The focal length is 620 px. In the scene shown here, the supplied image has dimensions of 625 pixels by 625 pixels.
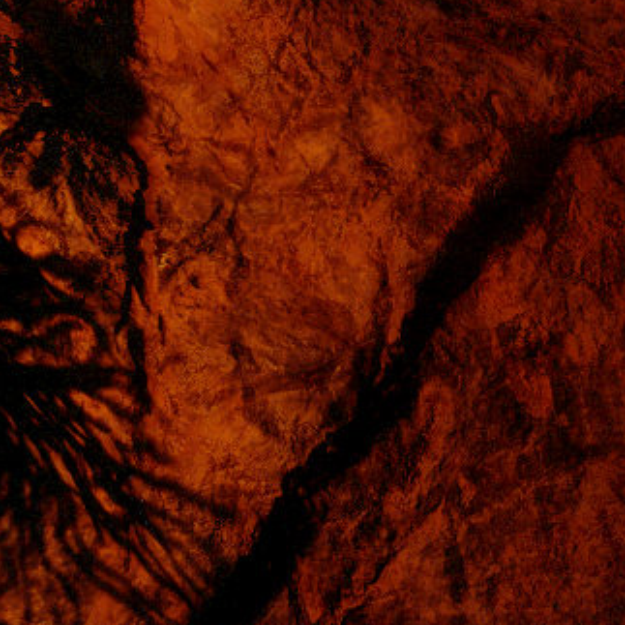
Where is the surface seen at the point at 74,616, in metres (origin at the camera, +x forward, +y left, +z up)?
(2.09, 0.70, -0.91)

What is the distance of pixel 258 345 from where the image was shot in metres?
1.74

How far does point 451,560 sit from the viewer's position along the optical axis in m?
1.58

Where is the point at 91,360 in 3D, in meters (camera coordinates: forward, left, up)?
(1.84, 0.60, -0.12)

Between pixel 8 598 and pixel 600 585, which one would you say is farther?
pixel 8 598

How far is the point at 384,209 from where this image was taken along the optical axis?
1589mm

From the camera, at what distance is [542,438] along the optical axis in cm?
149

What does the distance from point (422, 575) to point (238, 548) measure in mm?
501

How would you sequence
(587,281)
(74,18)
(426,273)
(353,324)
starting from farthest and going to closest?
(74,18) → (353,324) → (426,273) → (587,281)

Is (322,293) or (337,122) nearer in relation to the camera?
(337,122)

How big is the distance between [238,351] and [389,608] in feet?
2.52

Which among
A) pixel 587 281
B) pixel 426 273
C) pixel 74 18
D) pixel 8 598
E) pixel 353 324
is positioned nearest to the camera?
pixel 587 281

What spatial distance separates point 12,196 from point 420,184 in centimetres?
109

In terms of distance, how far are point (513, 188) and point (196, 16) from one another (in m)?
0.99

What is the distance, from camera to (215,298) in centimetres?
179

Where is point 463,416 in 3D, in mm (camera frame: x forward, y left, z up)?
(1589, -396, -261)

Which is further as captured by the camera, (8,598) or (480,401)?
(8,598)

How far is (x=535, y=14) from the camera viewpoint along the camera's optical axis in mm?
1546

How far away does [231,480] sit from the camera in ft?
5.78

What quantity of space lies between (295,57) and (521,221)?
733mm

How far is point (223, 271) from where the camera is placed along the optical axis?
1.80 meters

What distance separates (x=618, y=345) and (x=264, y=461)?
0.94 metres

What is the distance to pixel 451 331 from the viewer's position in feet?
5.09
